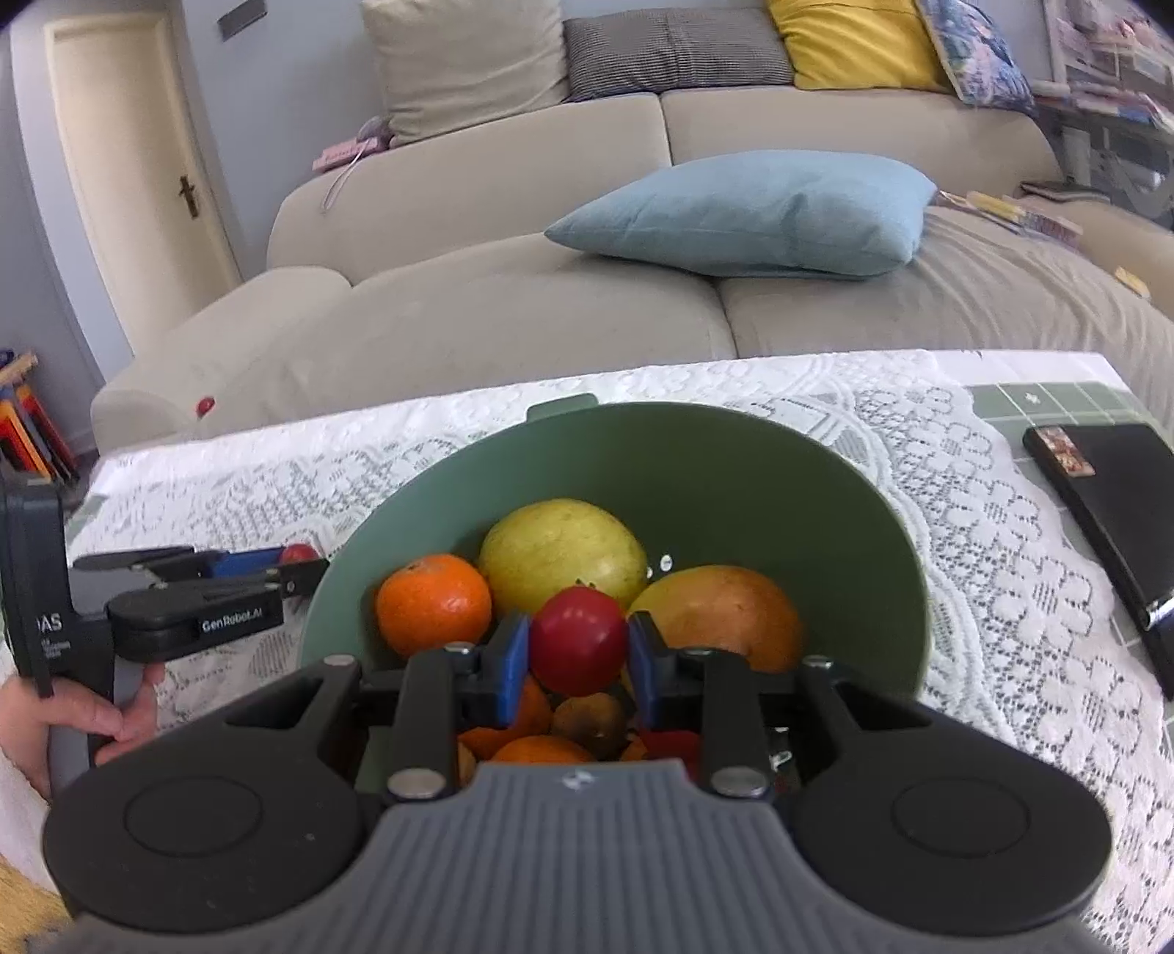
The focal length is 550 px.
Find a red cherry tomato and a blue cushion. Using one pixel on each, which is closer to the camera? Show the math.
Red cherry tomato: at (580, 627), depth ≈ 13.1 cm
Blue cushion: at (768, 213), depth ≈ 50.0 cm
Depths: 13.1 < 50.0
Closer: red cherry tomato
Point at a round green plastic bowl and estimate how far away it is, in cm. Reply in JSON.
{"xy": [706, 485], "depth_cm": 22.5}
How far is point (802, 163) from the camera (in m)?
0.52
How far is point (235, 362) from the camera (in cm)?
78.0
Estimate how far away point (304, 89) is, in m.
1.02
